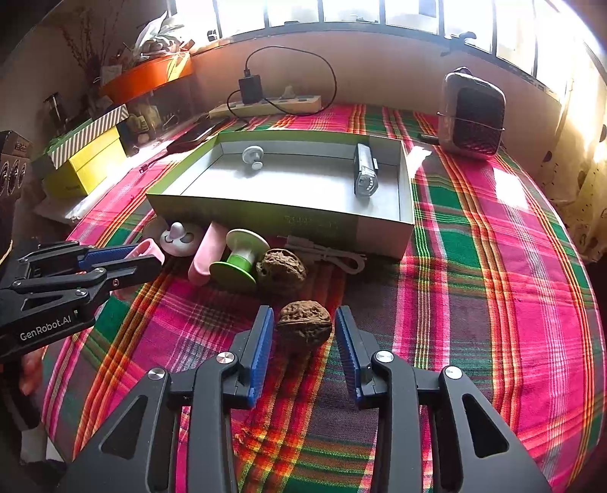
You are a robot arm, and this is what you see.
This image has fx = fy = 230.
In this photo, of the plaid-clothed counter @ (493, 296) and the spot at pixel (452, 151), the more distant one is the spot at pixel (452, 151).
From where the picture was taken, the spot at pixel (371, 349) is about 8.5 cm away.
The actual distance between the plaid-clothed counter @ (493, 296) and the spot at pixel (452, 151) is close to 25.2 cm.
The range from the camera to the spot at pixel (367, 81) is 42.2 cm.
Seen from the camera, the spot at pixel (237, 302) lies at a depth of 15.2 cm.
